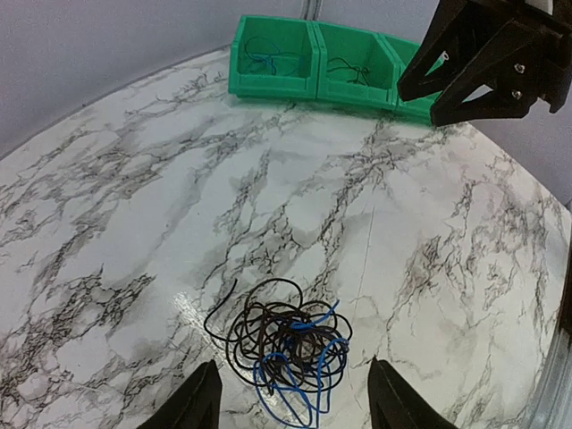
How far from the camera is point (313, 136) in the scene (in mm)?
384

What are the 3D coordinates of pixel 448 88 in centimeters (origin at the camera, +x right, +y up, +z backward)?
(8.4, 7.1, -13.7)

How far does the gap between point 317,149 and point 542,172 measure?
0.475m

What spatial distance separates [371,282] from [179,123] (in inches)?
12.07

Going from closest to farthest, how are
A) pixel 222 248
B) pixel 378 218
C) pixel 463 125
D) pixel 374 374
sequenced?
pixel 374 374
pixel 222 248
pixel 378 218
pixel 463 125

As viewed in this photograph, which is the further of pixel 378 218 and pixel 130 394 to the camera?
pixel 378 218

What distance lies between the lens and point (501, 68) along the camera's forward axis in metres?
0.119

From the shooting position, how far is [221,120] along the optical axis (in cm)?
38.0

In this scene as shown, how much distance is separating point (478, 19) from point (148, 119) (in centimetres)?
39.0

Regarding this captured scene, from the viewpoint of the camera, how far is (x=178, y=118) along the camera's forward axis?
373mm

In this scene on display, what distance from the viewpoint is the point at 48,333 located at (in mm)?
203

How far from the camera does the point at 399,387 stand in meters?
0.071

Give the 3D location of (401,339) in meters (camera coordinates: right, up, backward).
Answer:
(0.101, -0.109, -0.251)

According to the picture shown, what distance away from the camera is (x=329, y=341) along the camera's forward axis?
236 mm

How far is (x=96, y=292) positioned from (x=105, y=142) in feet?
0.679

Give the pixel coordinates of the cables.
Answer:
(286, 344)

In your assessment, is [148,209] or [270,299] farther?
[148,209]

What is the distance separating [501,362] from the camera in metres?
0.244
